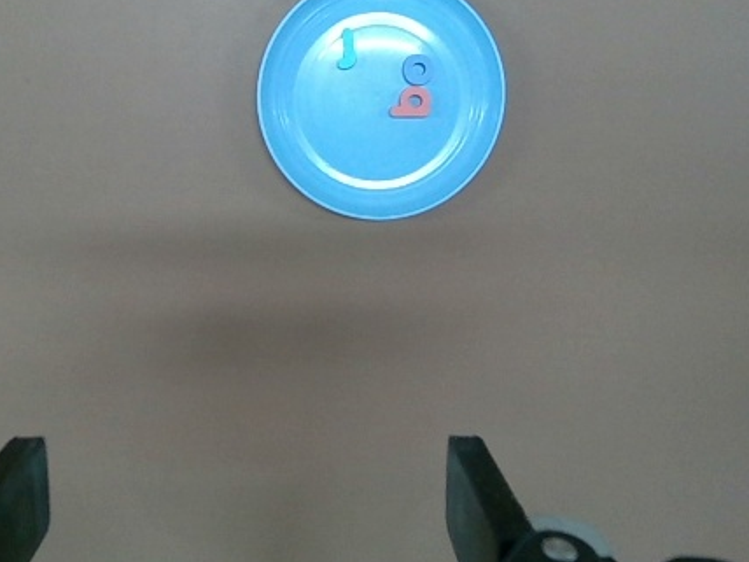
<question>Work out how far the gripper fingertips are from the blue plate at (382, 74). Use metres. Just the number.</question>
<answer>0.429</answer>
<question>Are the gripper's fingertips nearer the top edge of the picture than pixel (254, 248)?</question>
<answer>no</answer>
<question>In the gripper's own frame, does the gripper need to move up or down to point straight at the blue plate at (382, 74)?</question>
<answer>up</answer>
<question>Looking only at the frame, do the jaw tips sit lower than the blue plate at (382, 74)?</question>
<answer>yes</answer>
